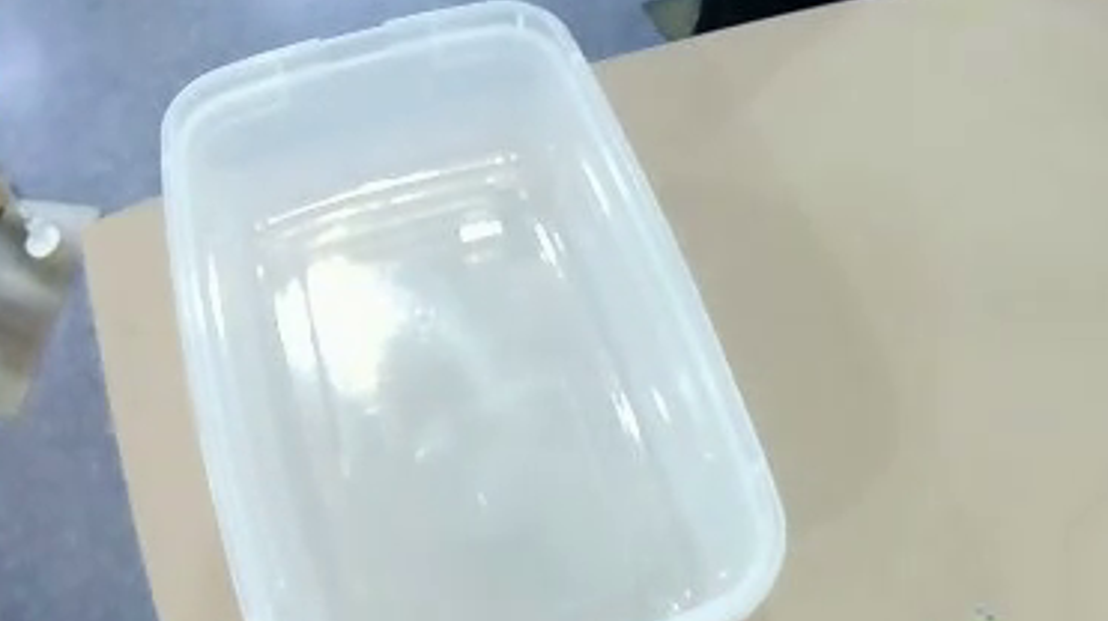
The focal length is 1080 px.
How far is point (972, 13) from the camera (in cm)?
71.6
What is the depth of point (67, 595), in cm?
135.4
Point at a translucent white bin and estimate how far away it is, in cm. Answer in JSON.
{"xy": [494, 488], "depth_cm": 52.8}
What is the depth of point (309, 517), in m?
0.504
